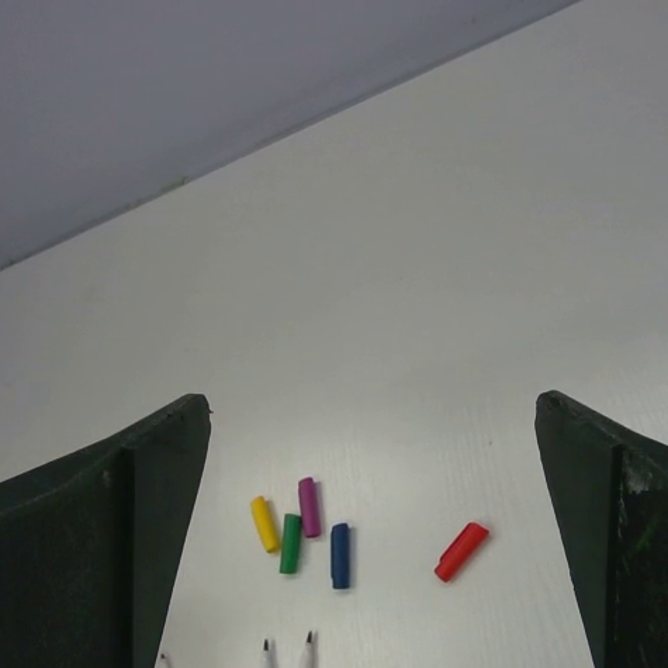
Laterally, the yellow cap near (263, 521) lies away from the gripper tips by 82 millimetres left.
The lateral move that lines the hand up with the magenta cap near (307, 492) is 48 millimetres left.
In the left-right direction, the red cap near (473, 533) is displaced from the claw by 62 millimetres right.
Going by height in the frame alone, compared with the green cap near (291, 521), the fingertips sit higher.
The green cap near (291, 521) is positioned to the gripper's left.
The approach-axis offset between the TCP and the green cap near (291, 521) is 69 millimetres.
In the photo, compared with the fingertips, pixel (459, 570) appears lower.
